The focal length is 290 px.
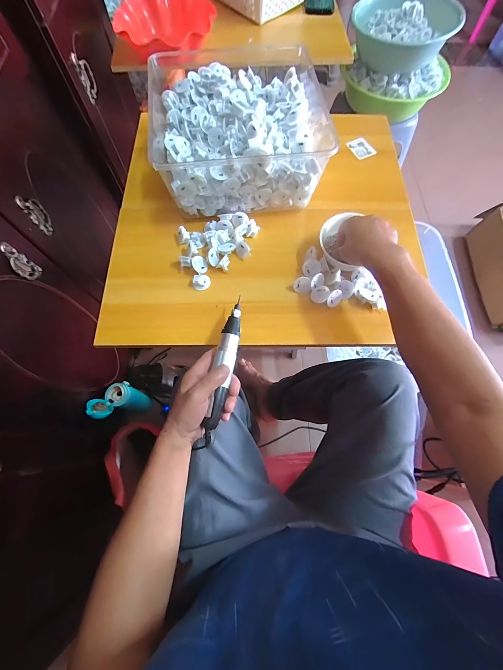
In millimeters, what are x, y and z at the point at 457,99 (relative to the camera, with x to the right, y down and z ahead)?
(937, -1072, 1296)

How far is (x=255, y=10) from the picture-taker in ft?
2.27

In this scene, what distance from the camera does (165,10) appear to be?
26.07 inches

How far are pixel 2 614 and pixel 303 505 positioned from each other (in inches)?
18.49

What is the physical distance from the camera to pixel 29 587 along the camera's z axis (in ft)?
1.47

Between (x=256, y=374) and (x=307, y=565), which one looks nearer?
(x=307, y=565)

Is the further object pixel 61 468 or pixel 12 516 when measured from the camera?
pixel 61 468

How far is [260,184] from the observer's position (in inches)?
19.83

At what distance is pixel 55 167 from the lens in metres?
0.59

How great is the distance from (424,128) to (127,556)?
1.99m

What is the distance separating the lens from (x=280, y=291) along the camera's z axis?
524 millimetres

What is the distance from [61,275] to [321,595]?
2.278 ft

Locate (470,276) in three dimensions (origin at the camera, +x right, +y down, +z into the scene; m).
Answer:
(0.801, -0.216, 1.043)

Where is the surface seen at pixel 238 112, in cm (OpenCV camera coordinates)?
(-2.3, -39.1, 50.0)

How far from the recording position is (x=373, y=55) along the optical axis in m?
0.79

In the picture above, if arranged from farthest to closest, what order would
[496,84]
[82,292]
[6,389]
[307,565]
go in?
1. [496,84]
2. [82,292]
3. [6,389]
4. [307,565]

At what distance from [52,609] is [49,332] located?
48.3cm

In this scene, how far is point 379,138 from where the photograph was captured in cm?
65.1

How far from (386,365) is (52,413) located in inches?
25.65

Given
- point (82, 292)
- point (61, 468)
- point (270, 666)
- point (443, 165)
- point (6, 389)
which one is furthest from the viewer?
point (443, 165)

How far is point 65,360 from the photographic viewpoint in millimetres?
630

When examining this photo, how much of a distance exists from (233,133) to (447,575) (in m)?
0.65

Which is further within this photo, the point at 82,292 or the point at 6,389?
the point at 82,292
